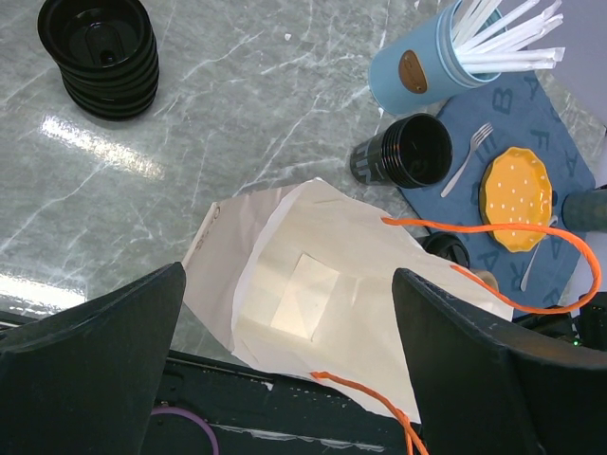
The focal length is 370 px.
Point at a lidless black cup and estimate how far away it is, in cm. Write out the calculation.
Location: (100, 42)
Edges: (54, 60), (157, 60)
Span in the image = 157 - 54 = 103 px
True span: about 8.8 cm
Distance = focal length * true span / span in the image = 370 * 8.8 / 103 = 31.6 cm
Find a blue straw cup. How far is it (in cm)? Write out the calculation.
Location: (418, 71)
Edges: (409, 33), (444, 99)
Span in the image = sqrt((444 - 409)^2 + (99 - 33)^2) = 75 px
True span: about 9.7 cm
Distance = focal length * true span / span in the image = 370 * 9.7 / 75 = 47.9 cm
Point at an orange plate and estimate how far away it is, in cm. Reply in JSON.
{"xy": [515, 187], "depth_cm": 70.1}
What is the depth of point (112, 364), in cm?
9.4
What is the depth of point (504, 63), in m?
0.45
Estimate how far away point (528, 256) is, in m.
0.73
